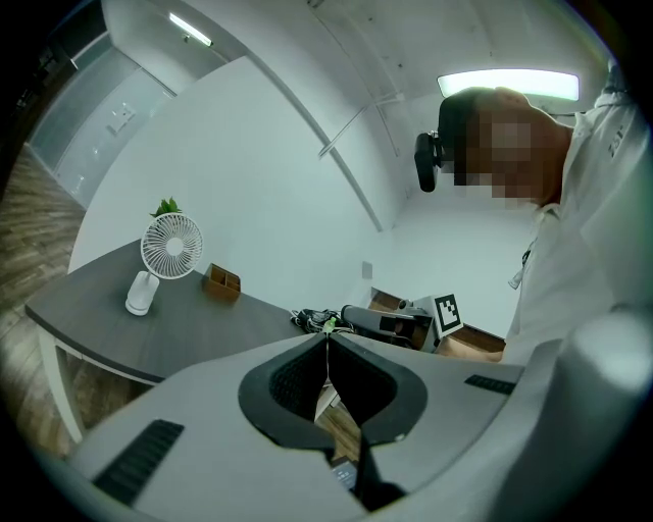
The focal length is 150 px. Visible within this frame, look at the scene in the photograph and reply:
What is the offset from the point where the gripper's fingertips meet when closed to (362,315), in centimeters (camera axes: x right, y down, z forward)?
(4.1, 2.1, 8.6)

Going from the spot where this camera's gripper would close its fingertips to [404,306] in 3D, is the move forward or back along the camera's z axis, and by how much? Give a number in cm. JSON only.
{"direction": "forward", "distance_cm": 14.5}

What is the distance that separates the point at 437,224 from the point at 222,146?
7.846 feet

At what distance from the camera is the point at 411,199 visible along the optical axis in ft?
7.223

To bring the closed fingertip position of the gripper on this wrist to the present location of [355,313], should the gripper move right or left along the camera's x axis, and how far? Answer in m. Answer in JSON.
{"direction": "right", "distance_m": 0.032}

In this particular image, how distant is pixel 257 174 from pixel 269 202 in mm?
206

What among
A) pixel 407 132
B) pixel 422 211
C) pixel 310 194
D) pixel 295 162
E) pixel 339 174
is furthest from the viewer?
pixel 422 211

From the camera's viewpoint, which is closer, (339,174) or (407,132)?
(339,174)

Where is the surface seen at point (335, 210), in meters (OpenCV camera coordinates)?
(0.086, -0.469, 1.432)

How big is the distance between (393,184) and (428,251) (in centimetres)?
101.4

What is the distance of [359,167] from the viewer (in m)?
1.436

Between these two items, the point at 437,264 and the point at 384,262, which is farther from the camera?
the point at 384,262

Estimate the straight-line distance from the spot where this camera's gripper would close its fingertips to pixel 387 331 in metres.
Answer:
0.115

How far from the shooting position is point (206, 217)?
777 millimetres

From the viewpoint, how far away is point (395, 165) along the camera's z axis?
1831mm

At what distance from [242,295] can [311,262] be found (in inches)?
25.54

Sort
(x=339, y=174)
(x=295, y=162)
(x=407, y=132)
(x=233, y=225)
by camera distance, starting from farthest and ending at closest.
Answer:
(x=407, y=132) → (x=339, y=174) → (x=295, y=162) → (x=233, y=225)

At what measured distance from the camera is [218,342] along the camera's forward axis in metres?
0.414

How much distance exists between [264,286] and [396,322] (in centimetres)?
112.3

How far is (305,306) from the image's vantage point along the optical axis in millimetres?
1468

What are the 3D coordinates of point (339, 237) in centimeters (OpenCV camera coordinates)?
(13.3, -22.9, 155.0)

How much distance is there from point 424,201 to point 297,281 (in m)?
2.193

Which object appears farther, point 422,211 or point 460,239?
point 422,211

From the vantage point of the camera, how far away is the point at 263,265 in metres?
1.103

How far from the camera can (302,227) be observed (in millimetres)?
1246

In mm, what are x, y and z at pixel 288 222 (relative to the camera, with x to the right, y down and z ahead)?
(-291, -284, 1151)

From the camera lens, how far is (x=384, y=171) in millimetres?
1709
